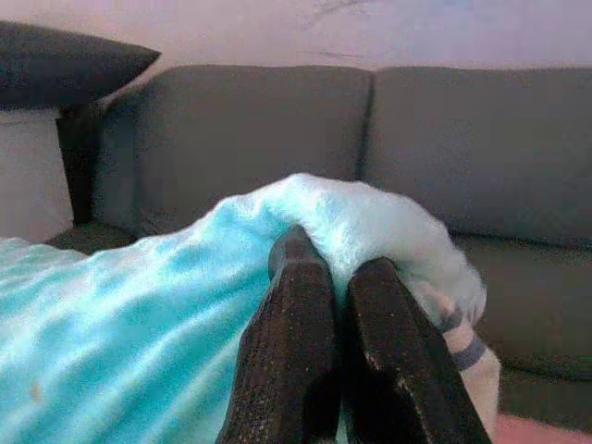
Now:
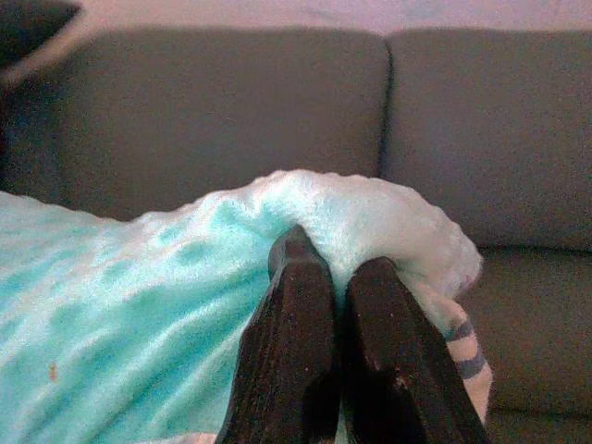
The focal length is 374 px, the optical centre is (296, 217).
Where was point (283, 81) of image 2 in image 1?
[297, 108]
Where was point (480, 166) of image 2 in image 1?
[440, 170]
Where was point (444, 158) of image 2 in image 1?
[414, 165]
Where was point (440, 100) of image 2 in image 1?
[412, 122]
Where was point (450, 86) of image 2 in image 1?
[420, 112]
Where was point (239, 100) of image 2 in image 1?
[265, 121]
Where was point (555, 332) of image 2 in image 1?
[494, 295]
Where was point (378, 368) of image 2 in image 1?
on the gripper
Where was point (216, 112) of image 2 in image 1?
[249, 129]
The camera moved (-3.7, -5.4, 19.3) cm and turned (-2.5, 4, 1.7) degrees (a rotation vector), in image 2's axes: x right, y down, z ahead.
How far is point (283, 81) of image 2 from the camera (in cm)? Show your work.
Match in image 1: (297, 108)
Lens distortion: small
Corrected for the turn = (297, 108) rotated by (2.5, -4, -1.7) degrees = (267, 90)
Parallax in x = 267 - 283 = -16 px
Pixels from centre = 267 - 296 = -29 px
Depth = (focal length · move right - pixels from centre · move ahead) / parallax = (374 · (-3.7) - (-29) · 19.3) / (-16) = (-1383.8 - (-559.7)) / (-16) = -824.1 / (-16) = 51.5 cm
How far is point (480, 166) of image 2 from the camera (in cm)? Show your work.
Match in image 1: (440, 170)
Lens distortion: small
Corrected for the turn = (440, 170) rotated by (2.5, -4, -1.7) degrees = (410, 151)
Parallax in x = 410 - 480 = -70 px
Pixels from centre = 410 - 296 = 114 px
Depth = (focal length · move right - pixels from centre · move ahead) / parallax = (374 · (-3.7) - 114 · 19.3) / (-70) = (-1383.8 - 2200.2) / (-70) = -3584 / (-70) = 51.2 cm
